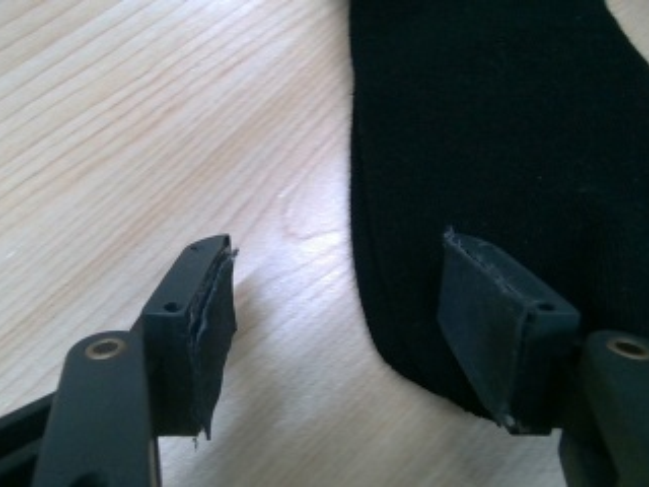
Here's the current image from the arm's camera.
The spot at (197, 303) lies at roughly 70 millimetres from the camera.
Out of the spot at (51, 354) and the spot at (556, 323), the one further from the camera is the spot at (51, 354).
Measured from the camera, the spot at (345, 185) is 123 millimetres away.
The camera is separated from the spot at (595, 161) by 123 millimetres.
